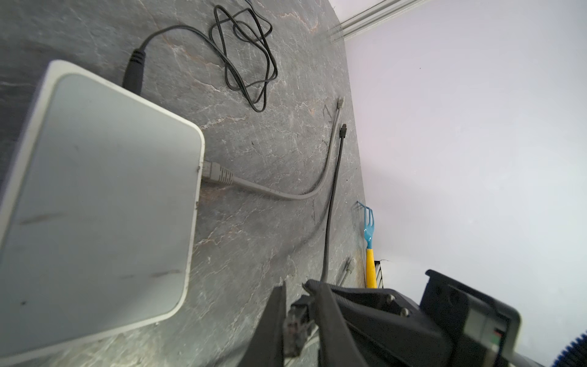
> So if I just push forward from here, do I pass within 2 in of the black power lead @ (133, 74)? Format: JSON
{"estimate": false}
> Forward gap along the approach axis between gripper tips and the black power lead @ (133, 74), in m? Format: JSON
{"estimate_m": 0.062}
